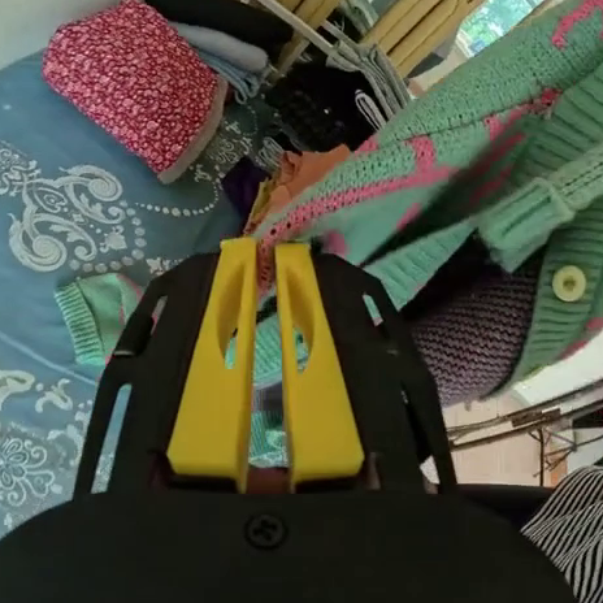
Point (47, 439) sits 17.3 inches from the camera.
In camera coordinates, point (371, 397) has a depth of 3.0 inches.
Point (166, 382) and point (371, 397) sit about 1.7 inches from each other.
The depth of point (128, 98) is 27.0 inches.
From where the picture was taken, point (159, 458) is about 2.5 inches away.
Seen from the camera, point (69, 274) lies at a depth of 21.1 inches.
From the lens, point (166, 382) is about 2.9 inches away.
